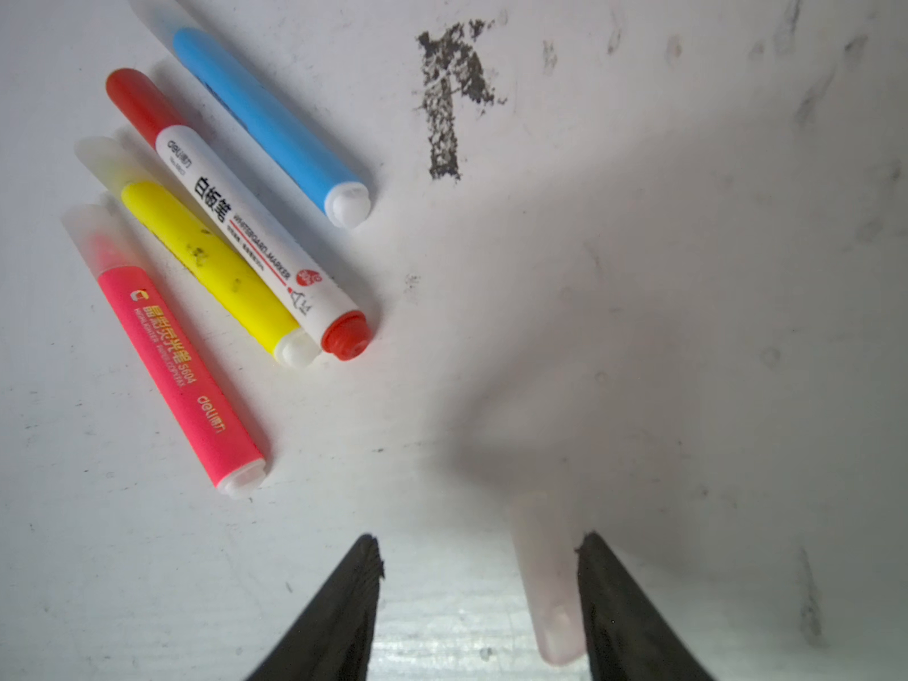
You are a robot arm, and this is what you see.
Is the gripper lined up with the blue pen @ (336, 190) to within 4 centimeters? Return a boolean.
false
Approach-axis distance from fingertips to the blue pen @ (336, 190), please. In cm, please. Digits only.
5.9
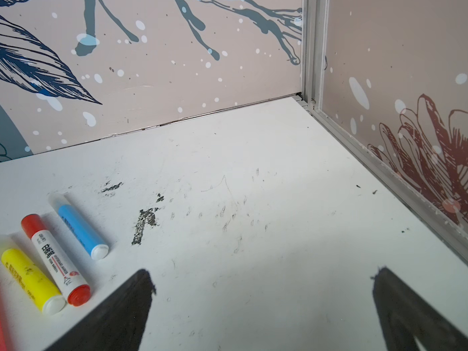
Approach-axis distance from fingertips to the blue pen @ (94, 245), please. In cm, please. Digits only.
10.0
